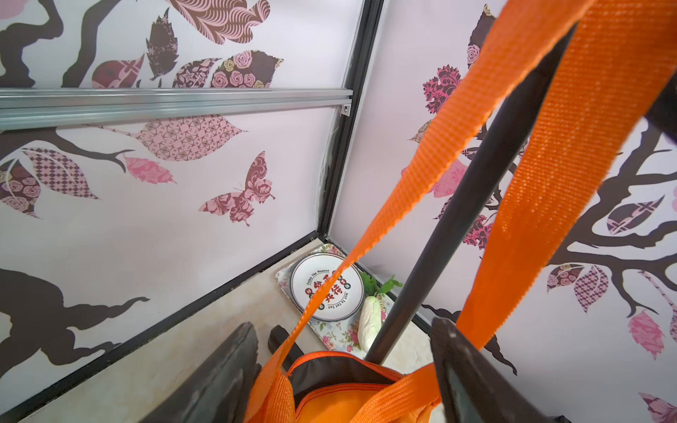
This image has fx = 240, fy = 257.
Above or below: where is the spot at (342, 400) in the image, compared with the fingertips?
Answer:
below
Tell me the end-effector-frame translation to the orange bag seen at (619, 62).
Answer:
90 mm to the right, 92 mm up, 25 mm forward
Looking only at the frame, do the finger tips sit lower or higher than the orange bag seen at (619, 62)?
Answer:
lower
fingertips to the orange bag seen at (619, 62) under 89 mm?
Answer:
no
